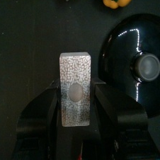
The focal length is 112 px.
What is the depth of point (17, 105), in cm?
19.5
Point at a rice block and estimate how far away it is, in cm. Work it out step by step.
Position in the image: (75, 89)
Edge pixels: (61, 89), (89, 89)
Size in pixels = 89 - 61 = 28 px
Real size ≈ 3.1 cm
Depth = focal length · real size / size in pixels = 112 · 3.1 / 28 = 12.4 cm
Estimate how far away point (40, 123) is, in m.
0.071
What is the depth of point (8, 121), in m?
0.197
